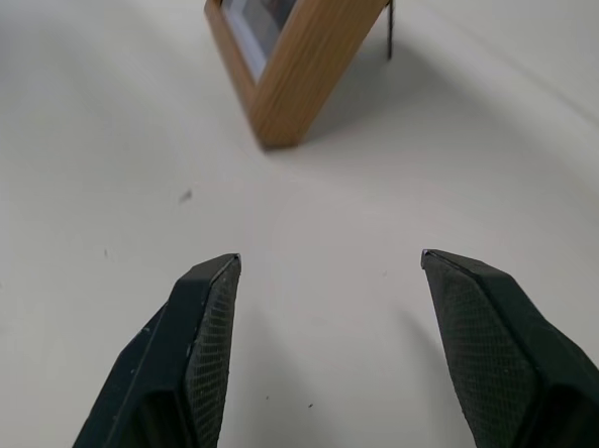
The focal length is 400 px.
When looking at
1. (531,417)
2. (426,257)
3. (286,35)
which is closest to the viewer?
(531,417)

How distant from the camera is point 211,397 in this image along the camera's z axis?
0.072 meters

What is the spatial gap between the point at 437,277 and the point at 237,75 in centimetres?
16.3

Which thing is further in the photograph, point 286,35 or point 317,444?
point 286,35

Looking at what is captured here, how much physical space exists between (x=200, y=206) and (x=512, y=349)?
0.467 ft

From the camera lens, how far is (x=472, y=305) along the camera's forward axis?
0.077 metres

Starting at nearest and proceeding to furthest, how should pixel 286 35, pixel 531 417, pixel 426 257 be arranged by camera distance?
pixel 531 417 → pixel 426 257 → pixel 286 35

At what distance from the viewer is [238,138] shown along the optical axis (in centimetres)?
21.0

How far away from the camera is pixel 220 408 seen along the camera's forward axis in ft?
0.261

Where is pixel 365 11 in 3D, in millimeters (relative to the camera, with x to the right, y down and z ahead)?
(26, -85, 160)

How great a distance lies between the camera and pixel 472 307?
0.077 metres

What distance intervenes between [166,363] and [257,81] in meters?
0.164

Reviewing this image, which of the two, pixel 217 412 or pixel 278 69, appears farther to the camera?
pixel 278 69

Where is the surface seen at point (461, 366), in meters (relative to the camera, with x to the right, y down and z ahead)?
(0.034, 0.030, 0.082)

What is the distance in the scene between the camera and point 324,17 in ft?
0.521

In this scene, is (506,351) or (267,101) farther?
(267,101)

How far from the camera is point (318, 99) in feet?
0.609

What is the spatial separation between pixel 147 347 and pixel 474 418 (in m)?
0.063

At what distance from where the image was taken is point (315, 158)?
0.675 feet

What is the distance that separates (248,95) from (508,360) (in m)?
0.169

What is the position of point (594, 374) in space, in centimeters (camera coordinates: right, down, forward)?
(4.4, 2.2, 5.9)

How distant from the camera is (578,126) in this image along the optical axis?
0.241 m

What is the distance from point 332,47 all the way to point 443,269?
11.7 centimetres
